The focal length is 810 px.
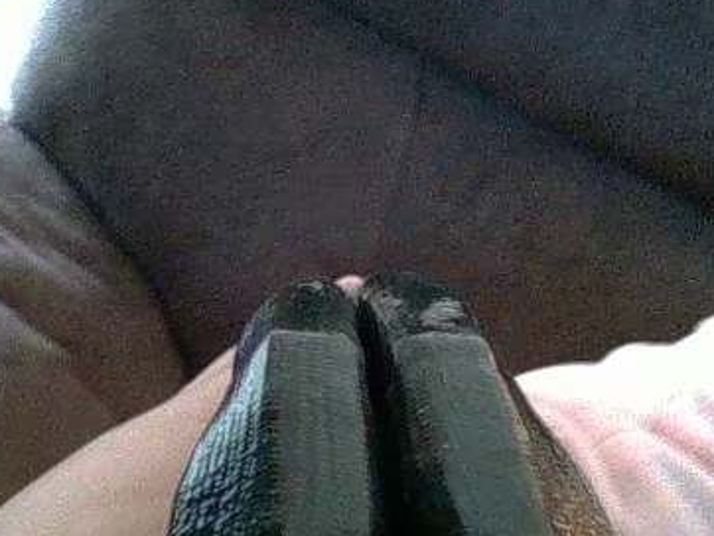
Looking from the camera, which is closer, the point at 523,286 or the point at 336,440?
the point at 336,440

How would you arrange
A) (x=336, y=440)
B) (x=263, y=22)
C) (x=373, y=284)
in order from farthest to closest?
1. (x=263, y=22)
2. (x=373, y=284)
3. (x=336, y=440)

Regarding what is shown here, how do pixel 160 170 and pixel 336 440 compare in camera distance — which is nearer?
pixel 336 440

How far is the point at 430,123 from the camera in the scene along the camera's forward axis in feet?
1.804

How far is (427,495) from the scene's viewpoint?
61 millimetres

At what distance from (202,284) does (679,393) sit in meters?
0.387

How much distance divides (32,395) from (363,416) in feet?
1.270

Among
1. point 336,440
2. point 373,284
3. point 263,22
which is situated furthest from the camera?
point 263,22

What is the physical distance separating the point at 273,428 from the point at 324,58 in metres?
0.490

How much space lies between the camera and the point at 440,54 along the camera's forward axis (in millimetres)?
543

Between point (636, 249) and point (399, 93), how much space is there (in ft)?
0.693

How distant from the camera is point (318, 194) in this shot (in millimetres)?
538

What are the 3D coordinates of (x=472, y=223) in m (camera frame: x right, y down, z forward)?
(0.079, -0.031, 0.565)

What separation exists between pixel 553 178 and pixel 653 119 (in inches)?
3.01

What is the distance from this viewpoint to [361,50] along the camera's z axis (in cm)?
53.5

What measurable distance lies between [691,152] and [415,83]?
0.202m

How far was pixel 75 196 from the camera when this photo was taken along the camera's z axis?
53.4cm

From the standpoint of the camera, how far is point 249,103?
52.0 centimetres

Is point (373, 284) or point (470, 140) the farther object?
point (470, 140)

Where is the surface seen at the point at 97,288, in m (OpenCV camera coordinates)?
(-0.167, 0.013, 0.500)

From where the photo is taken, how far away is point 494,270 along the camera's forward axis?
0.576m

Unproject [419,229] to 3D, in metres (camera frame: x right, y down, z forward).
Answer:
(0.042, -0.027, 0.558)

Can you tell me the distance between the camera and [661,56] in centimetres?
53.6
